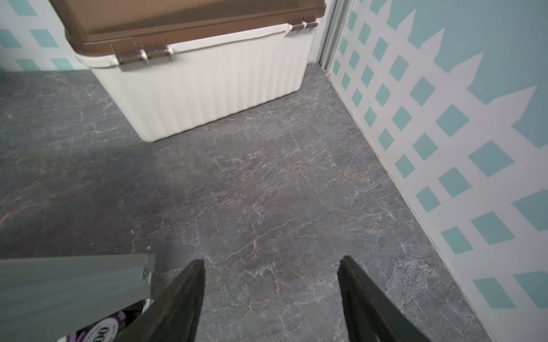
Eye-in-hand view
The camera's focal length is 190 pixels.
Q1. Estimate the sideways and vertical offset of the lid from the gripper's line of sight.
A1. Left: 16.2 centimetres, then up: 11.9 centimetres.

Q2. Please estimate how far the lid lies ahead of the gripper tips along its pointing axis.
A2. 16.4 centimetres.

